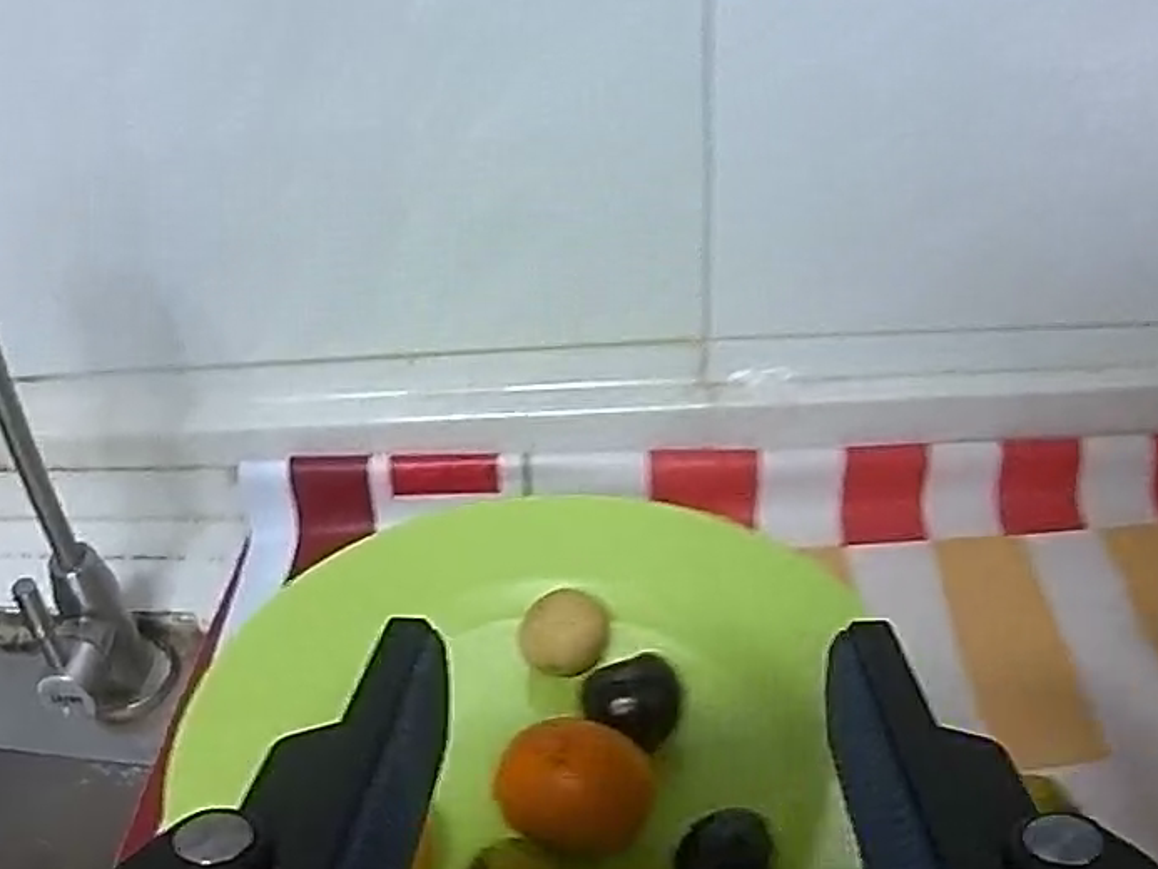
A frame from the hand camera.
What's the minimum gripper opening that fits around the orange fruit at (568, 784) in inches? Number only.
1.5
